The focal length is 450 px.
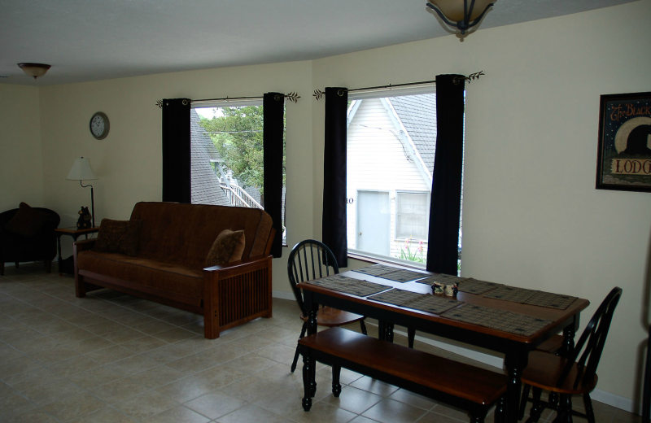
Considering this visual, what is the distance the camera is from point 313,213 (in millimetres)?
4723

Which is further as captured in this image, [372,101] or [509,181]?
[372,101]

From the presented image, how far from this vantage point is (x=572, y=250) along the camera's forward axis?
302 cm

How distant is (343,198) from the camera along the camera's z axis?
429 centimetres

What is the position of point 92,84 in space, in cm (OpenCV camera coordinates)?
(-315, -172, 612)

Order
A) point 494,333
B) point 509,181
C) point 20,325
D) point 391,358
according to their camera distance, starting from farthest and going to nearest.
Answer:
1. point 20,325
2. point 509,181
3. point 391,358
4. point 494,333

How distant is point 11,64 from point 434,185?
15.4 ft

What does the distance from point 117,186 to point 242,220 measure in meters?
2.67

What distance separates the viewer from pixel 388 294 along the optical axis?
2500mm

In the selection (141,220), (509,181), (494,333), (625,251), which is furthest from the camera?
(141,220)

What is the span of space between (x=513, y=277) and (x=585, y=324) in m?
0.54

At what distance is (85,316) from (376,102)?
3.40 m

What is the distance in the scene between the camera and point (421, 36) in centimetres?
362

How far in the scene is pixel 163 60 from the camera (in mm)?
4719

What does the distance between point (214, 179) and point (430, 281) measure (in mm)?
3429

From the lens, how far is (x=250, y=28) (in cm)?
349

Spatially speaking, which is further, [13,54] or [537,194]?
[13,54]

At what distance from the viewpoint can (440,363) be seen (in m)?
2.32

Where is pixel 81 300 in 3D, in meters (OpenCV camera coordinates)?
(-2.56, 0.94, 4.76)

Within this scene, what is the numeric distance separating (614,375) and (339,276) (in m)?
1.85

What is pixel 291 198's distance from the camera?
191 inches

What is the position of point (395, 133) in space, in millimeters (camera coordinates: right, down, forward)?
(636, -710, 4137)

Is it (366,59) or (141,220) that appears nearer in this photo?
(366,59)
